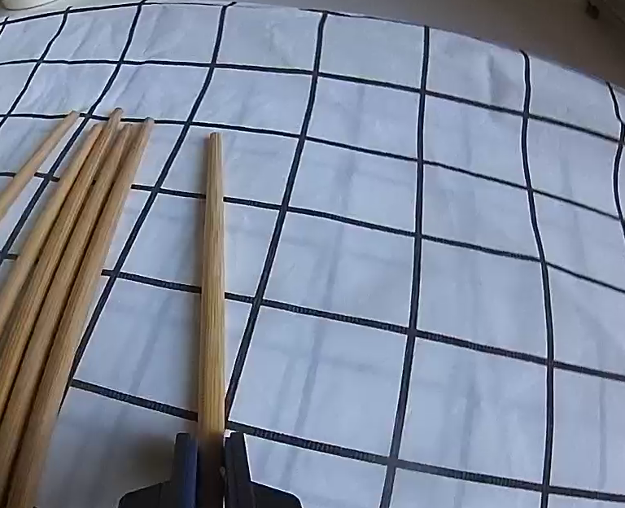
Which is at a greater distance from the camera, the spot at pixel (99, 458) or the spot at pixel (155, 324)?
=> The spot at pixel (155, 324)
Does the camera see the spot at pixel (218, 238) at a greater distance than the spot at pixel (497, 137)?
=> No
Distance of the spot at pixel (456, 285) from the lens? Answer in cm.
=> ~16.0 centimeters
Tell me how far into the scene the spot at pixel (123, 360) sits, measured from the camera. Answer in cm.
=> ~13.4 centimeters
Along the viewing direction, how far away is the spot at pixel (482, 314)? Answer in cm.
=> ~15.4 centimeters
The spot at pixel (456, 285) and the spot at pixel (155, 324): distance? Answer in cm.
=> ~9.6 centimeters
